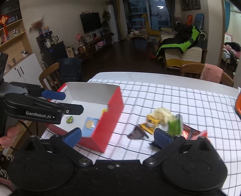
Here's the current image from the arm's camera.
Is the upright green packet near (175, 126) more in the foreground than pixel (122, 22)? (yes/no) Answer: yes
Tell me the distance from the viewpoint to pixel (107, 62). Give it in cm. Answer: 266 cm
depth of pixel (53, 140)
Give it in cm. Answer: 7 cm
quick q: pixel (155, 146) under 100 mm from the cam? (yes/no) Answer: no
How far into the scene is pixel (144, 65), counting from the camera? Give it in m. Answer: 2.24 m
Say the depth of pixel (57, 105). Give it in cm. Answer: 14 cm
